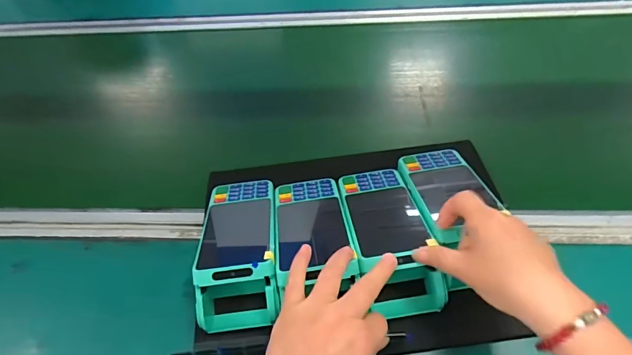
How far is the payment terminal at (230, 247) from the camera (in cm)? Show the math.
Endpoints: (230, 183), (237, 330)
Physical size ≈ 15.8 cm
Size in the image = sqrt((237 - 230)^2 + (330 - 183)^2) = 147 px
Focal length ≈ 390 px
Distance from the camera = focal length * physical size / size in the image = 390 * 15.8 / 147 = 41.9 cm
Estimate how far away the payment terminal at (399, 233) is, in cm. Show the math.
Endpoints: (372, 171), (414, 315)
Physical size ≈ 15.8 cm
Size in the image = sqrt((414 - 372)^2 + (315 - 171)^2) = 150 px
Distance from the camera = focal length * physical size / size in the image = 390 * 15.8 / 150 = 41.1 cm
